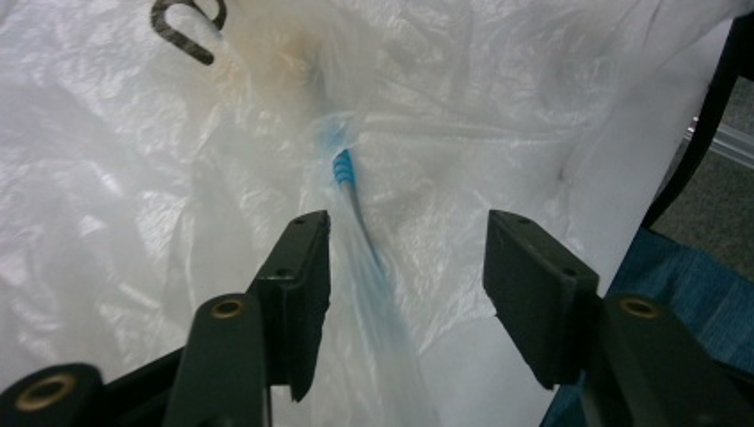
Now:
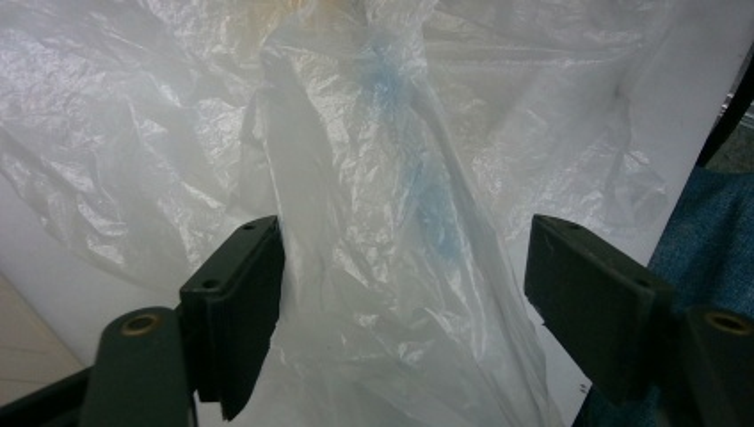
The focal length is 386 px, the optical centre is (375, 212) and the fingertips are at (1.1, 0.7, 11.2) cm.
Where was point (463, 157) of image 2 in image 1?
[408, 239]
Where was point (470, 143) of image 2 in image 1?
[416, 224]
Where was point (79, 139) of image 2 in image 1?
[16, 230]
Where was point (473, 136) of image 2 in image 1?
[420, 217]
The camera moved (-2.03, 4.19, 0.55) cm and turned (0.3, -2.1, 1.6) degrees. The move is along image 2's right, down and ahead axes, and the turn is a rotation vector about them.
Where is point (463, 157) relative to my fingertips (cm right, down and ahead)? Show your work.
In image 1: (408, 239)
Lens distortion: small
Without the rotation = (408, 239) rotated by (-0.3, 2.1, -1.6) degrees = (423, 240)
Parallax in y = 240 - 157 = 83 px
Pixels from centre = 240 - 212 = 28 px
Depth = (focal length × move down - pixels from centre × move ahead) / parallax = (386 × 4.19 - 28 × 0.55) / 83 = (1617.34 - 15.4) / 83 = 1601.94 / 83 = 19.3 cm
Right of the camera = (x - centre x) × depth / focal length = (463 - 375) × 19.3 / 386 = 4.4 cm
Down from the camera = (y - centre y) × depth / focal length = (157 - 212) × 19.3 / 386 = -2.8 cm
From the fingertips = (right, down, depth) - fingertips = (4.4, -2.8, 19.3) - (1.1, 0.7, 11.2) = (3.3, -3.5, 8.1) cm
Would closing now pinch that exact spot? no
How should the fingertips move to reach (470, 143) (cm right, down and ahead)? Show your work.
In image 1: (416, 224)
Lens distortion: small
Without the rotation = (416, 224) rotated by (-0.3, 2.1, -1.6) degrees = (431, 225)
Parallax in y = 225 - 143 = 82 px
Pixels from centre = 225 - 212 = 13 px
Depth = (focal length × move down - pixels from centre × move ahead) / parallax = (386 × 4.19 - 13 × 0.55) / 82 = (1617.34 - 7.15) / 82 = 1610.19 / 82 = 19.6 cm
Right of the camera = (x - centre x) × depth / focal length = (470 - 375) × 19.6 / 386 = 4.8 cm
Down from the camera = (y - centre y) × depth / focal length = (143 - 212) × 19.6 / 386 = -3.5 cm
From the fingertips = (right, down, depth) - fingertips = (4.8, -3.5, 19.6) - (1.1, 0.7, 11.2) = (3.7, -4.2, 8.4) cm
Would closing now pinch that exact spot? no
